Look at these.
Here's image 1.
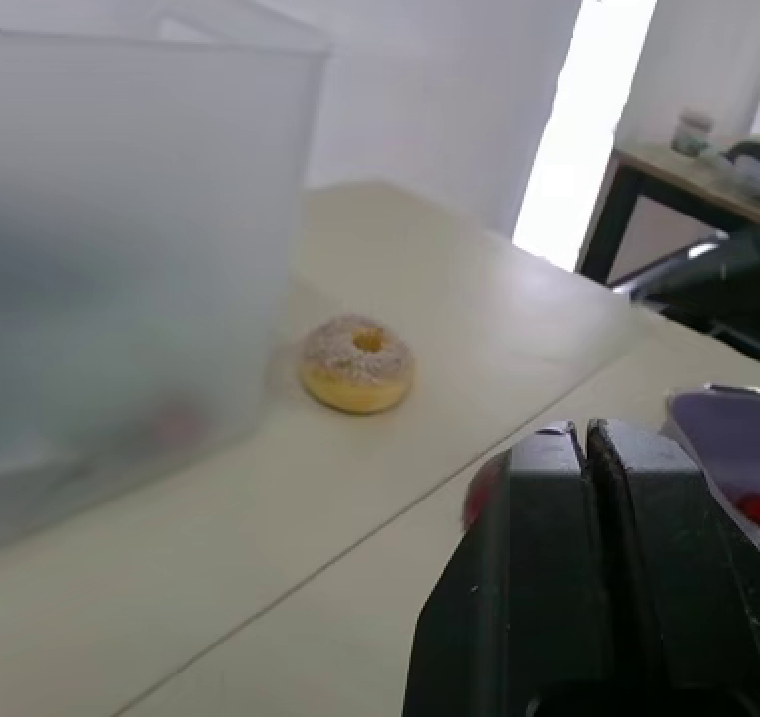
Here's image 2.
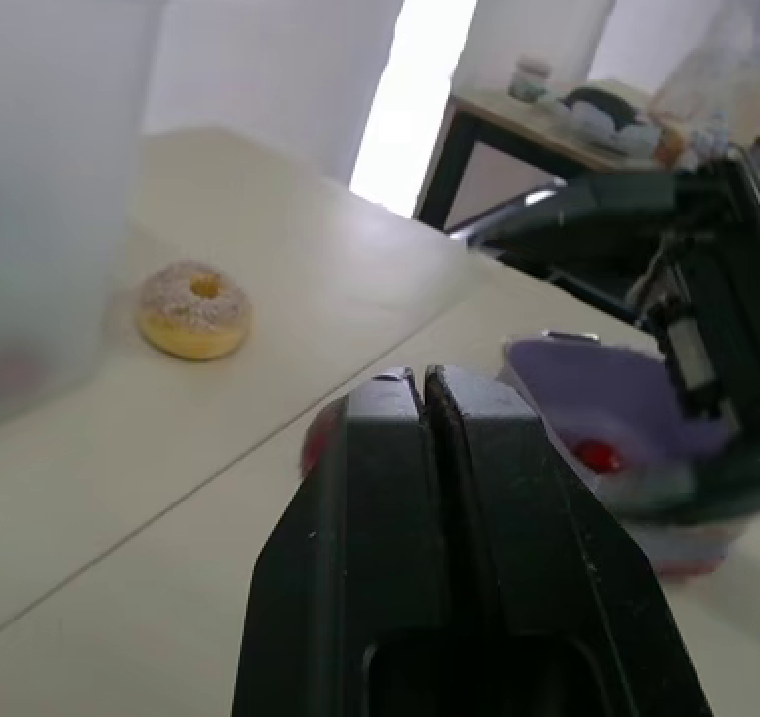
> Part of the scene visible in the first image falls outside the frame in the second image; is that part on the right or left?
left
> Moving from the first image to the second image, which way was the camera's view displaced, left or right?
right
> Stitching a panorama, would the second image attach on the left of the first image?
no
